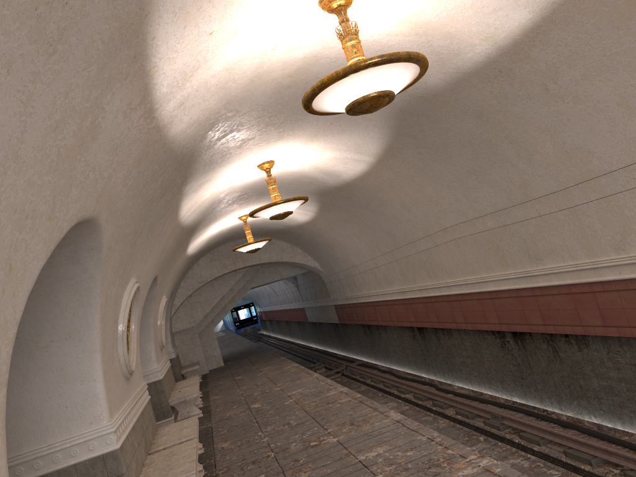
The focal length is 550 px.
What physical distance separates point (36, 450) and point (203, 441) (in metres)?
4.15

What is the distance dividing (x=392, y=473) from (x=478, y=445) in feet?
12.1

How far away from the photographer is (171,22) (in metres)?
3.20

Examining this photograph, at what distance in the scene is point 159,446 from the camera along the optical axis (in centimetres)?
701

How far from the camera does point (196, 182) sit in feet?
24.5

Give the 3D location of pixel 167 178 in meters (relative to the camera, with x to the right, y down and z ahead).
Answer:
(-1.62, -0.64, 5.92)

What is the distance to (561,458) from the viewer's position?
22.4 feet

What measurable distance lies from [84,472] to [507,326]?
251 inches

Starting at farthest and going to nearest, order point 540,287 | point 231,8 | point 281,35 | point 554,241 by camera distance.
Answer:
point 540,287
point 554,241
point 281,35
point 231,8

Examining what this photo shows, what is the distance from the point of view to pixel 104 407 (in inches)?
206

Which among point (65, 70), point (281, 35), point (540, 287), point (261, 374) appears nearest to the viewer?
point (65, 70)

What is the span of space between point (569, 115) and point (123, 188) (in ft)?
14.2

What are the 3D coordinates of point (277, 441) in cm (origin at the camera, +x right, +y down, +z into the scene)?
(-56, 278, 755)

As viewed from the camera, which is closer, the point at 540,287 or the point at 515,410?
the point at 540,287

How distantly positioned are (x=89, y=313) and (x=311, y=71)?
3.21m

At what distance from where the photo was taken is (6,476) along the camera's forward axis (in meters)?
2.57

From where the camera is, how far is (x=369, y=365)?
56.0ft

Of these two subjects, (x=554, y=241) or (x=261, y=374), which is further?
(x=261, y=374)

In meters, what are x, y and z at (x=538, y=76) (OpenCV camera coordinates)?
(2.14, -1.57, 5.34)

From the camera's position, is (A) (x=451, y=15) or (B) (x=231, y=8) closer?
(B) (x=231, y=8)

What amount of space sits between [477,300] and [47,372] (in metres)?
6.82

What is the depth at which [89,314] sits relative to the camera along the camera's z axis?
5.08 m

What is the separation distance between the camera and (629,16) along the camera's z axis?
4.24 m
